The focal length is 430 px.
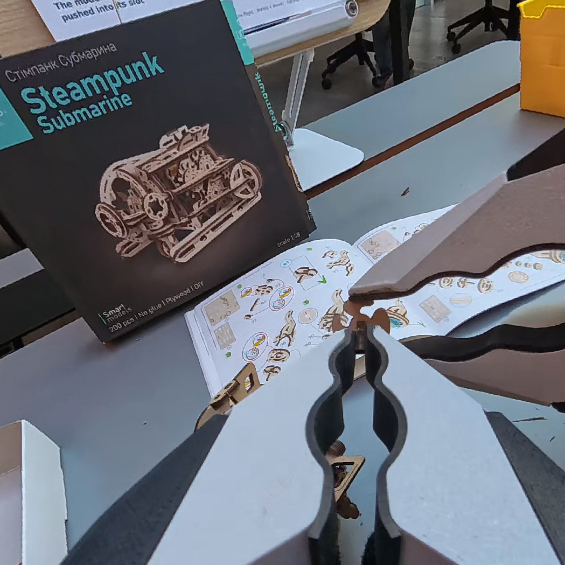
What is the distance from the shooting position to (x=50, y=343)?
1.281 ft

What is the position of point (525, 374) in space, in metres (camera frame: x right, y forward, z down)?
(0.076, 0.120, 0.028)

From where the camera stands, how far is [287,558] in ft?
0.202

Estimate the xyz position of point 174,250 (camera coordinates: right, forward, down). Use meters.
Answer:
(-0.076, 0.363, -0.018)

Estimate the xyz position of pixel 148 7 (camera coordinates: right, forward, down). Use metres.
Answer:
(-0.088, 0.388, -0.189)

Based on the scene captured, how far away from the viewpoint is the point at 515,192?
0.112 m

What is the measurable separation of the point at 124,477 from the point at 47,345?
0.555 ft

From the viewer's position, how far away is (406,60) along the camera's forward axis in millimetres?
2484

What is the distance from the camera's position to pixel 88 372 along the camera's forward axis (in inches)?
13.76

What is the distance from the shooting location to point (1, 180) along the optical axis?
1.043 feet

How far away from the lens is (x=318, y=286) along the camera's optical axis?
32.9 centimetres

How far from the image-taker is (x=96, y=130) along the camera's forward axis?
0.333 m

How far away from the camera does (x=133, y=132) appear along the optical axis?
341 mm
